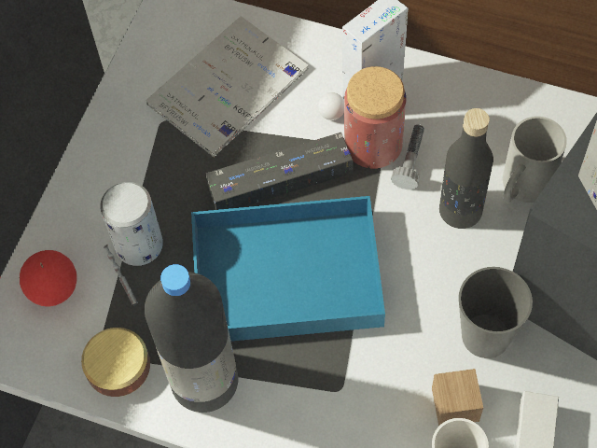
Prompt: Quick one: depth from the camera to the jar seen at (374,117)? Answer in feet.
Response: 5.3 feet

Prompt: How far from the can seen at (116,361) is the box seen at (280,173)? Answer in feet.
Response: 1.1 feet

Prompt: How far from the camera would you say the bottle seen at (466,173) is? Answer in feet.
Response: 5.1 feet

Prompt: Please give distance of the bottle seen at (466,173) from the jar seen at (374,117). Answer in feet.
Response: 0.5 feet

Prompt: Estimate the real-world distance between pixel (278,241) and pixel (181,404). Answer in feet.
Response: 0.9 feet

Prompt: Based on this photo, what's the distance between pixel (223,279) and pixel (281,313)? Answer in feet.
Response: 0.3 feet

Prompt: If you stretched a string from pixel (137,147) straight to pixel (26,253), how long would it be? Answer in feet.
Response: 0.7 feet

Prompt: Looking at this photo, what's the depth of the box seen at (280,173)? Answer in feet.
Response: 5.5 feet

